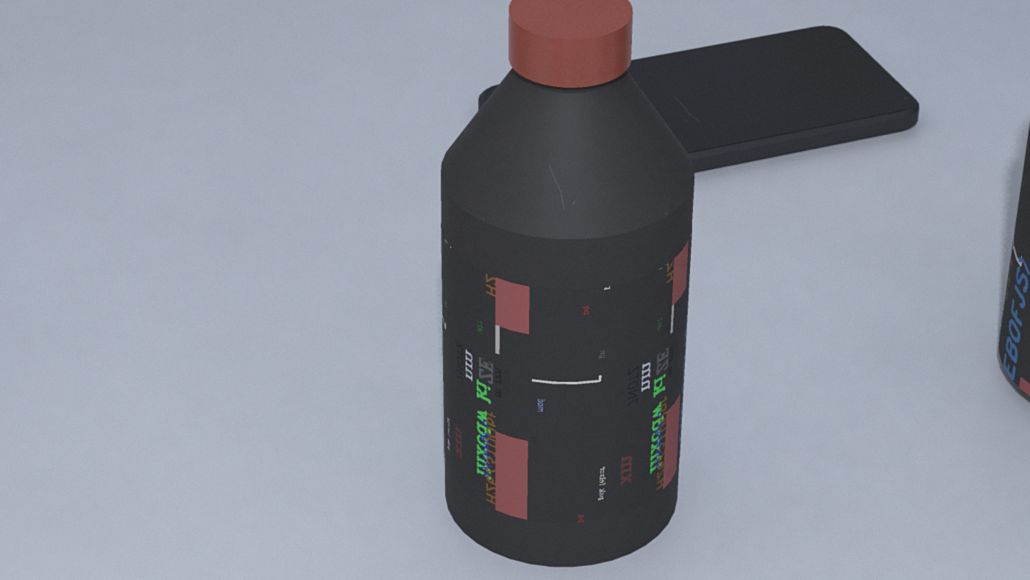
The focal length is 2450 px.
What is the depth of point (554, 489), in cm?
63.2
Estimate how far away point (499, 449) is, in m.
0.630
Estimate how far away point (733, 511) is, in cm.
66.6
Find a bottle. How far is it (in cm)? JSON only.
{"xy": [565, 297], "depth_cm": 59.8}
